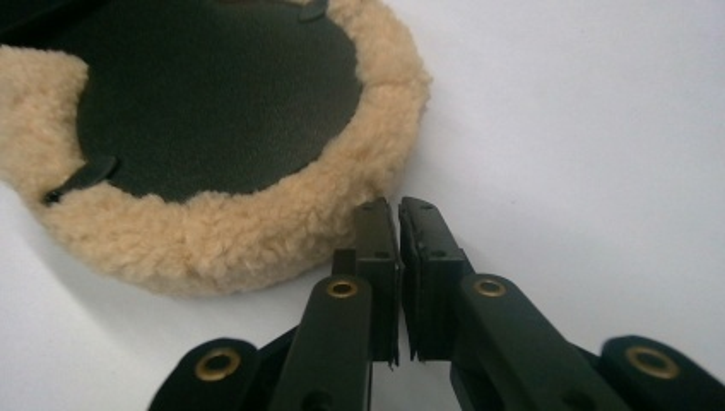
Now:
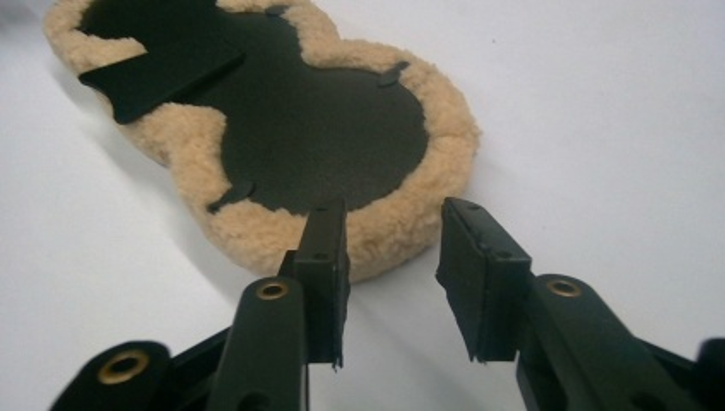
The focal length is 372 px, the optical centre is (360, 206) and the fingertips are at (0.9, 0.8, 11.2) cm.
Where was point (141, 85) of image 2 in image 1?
out of view
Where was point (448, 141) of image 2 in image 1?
[387, 91]
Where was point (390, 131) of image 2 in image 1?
[311, 80]
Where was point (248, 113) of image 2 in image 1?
[120, 61]
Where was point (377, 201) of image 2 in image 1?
[286, 179]
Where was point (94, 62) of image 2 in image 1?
out of view
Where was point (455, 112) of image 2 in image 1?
[397, 52]
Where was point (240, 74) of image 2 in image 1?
[114, 8]
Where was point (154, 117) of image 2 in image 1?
out of view
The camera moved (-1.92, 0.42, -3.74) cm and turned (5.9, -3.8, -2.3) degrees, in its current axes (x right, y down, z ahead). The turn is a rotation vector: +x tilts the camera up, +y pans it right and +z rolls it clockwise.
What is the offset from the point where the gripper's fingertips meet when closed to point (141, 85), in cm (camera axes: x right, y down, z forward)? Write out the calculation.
In image 1: out of view, so can't triangulate
Depth by eye ≈ 18.0 cm
Right of the camera = (x − centre x) × depth ÷ focal length = (141 − 360) × 18.0 ÷ 372 = -10.6 cm
Down from the camera = (y − centre y) × depth ÷ focal length = (85 − 206) × 18.0 ÷ 372 = -5.9 cm
From the fingertips = (right, down, depth) − fingertips = (-10.6, -5.9, 18.0) − (0.9, 0.8, 11.2) = (-11.5, -6.7, 6.8) cm
Is that point where the fingertips would close? no
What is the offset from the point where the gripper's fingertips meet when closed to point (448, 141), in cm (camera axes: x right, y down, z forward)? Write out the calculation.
In image 1: (387, 91)
Lens distortion: small
With the camera's turn undone = (387, 91) rotated by (-5.9, 3.8, 2.3) degrees = (415, 133)
Parallax in x = 415 − 448 = -33 px
Pixels from centre = 415 − 360 = 55 px
Depth = (focal length × move right − pixels from centre × move ahead) ÷ parallax = (372 × (-1.92) − 55 × (-3.74)) ÷ (-33) = (-714.24 − (-205.7)) ÷ (-33) = -508.54 ÷ (-33) = 15.4 cm
Right of the camera = (x − centre x) × depth ÷ focal length = (448 − 360) × 15.4 ÷ 372 = 3.6 cm
Down from the camera = (y − centre y) × depth ÷ focal length = (141 − 206) × 15.4 ÷ 372 = -2.7 cm
From the fingertips = (right, down, depth) − fingertips = (3.6, -2.7, 15.4) − (0.9, 0.8, 11.2) = (2.7, -3.5, 4.2) cm
Is that point where the fingertips would close? no
